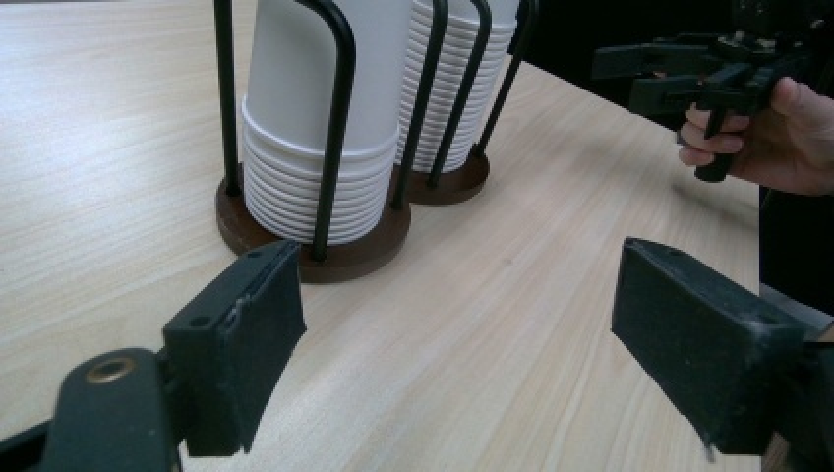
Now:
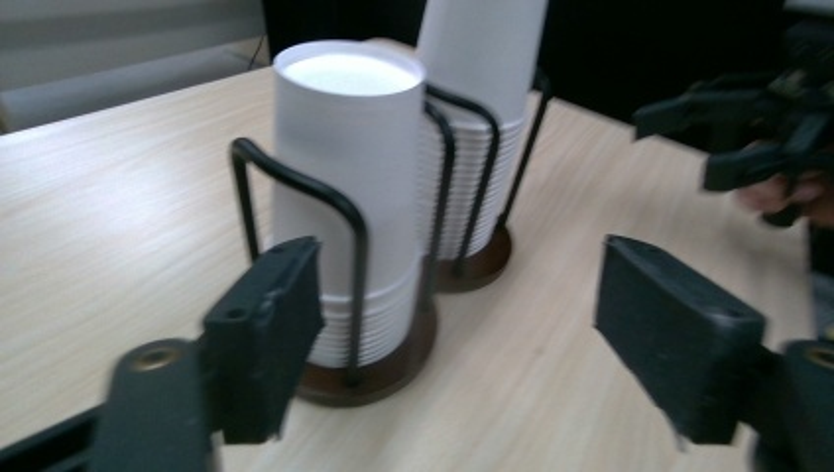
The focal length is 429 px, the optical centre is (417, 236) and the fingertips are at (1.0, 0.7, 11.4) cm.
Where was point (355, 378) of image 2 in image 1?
[321, 255]
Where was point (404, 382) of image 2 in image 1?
[371, 267]
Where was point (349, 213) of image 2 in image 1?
[340, 28]
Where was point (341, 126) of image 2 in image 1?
out of view
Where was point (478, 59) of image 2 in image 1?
out of view
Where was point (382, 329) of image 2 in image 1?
[355, 202]
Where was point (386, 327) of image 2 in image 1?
[360, 201]
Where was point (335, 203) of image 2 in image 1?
[327, 12]
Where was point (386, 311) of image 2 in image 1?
[362, 180]
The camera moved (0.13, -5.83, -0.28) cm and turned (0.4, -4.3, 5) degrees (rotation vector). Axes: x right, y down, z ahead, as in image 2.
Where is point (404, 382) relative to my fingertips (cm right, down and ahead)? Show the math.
Match in image 1: (371, 267)
Lens distortion: small
With the camera's turn undone = (371, 267) rotated by (-0.4, 4.3, -5) degrees = (406, 272)
Disparity in y = 272 − 382 = -110 px
Pixels from centre = 272 − 236 = 36 px
Depth = (focal length × move down − pixels from centre × move ahead) ÷ disparity = (429 × (-5.83) − 36 × (-0.28)) ÷ (-110) = (-2501.07 − (-10.08)) ÷ (-110) = -2490.99 ÷ (-110) = 22.6 cm
Right of the camera = (x − centre x) × depth ÷ focal length = (404 − 417) × 22.6 ÷ 429 = -0.7 cm
Down from the camera = (y − centre y) × depth ÷ focal length = (382 − 236) × 22.6 ÷ 429 = 7.7 cm
Offset = (right, down, depth) − fingertips = (-0.7, 7.7, 22.6) − (1.0, 0.7, 11.4) = (-1.7, 7.0, 11.2) cm
Would closing now pinch that exact spot? no
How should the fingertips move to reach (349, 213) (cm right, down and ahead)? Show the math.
Match in image 1: (340, 28)
Lens distortion: small
With the camera's turn undone = (340, 28) rotated by (-0.4, 4.3, -5) degrees = (356, 40)
Disparity in y = 40 − 213 = -173 px
Pixels from centre = 40 − 236 = -196 px
Depth = (focal length × move down − pixels from centre × move ahead) ÷ disparity = (429 × (-5.83) − (-196) × (-0.28)) ÷ (-173) = (-2501.07 − 54.88) ÷ (-173) = -2555.95 ÷ (-173) = 14.8 cm
Right of the camera = (x − centre x) × depth ÷ focal length = (349 − 417) × 14.8 ÷ 429 = -2.3 cm
Down from the camera = (y − centre y) × depth ÷ focal length = (213 − 236) × 14.8 ÷ 429 = -0.8 cm
Offset = (right, down, depth) − fingertips = (-2.3, -0.8, 14.8) − (1.0, 0.7, 11.4) = (-3.3, -1.5, 3.4) cm
Would closing now pinch that exact spot? no
